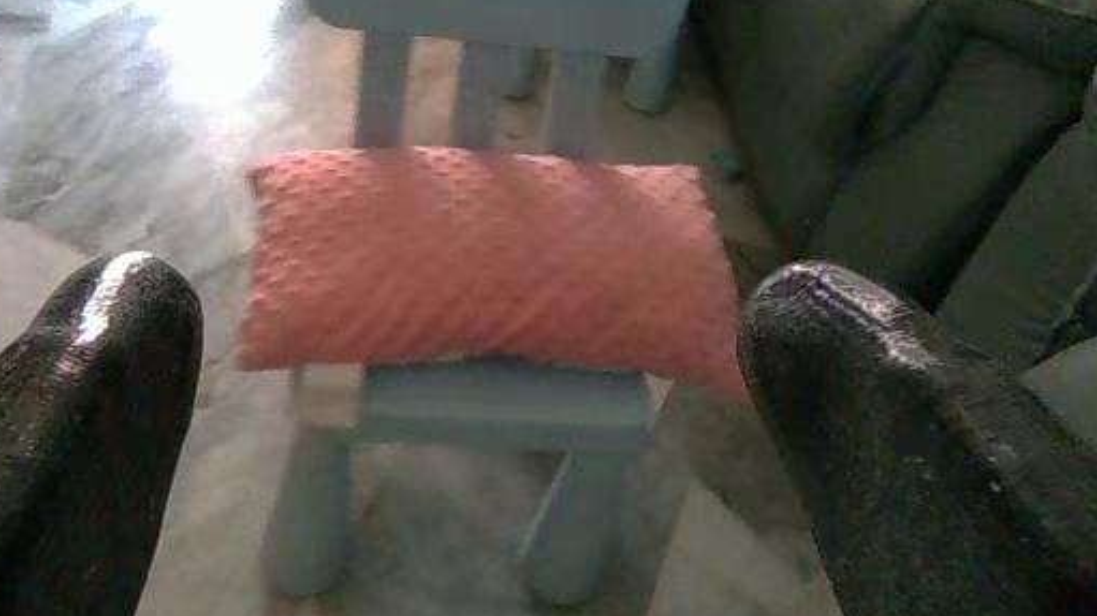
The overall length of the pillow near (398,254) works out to 41 centimeters.
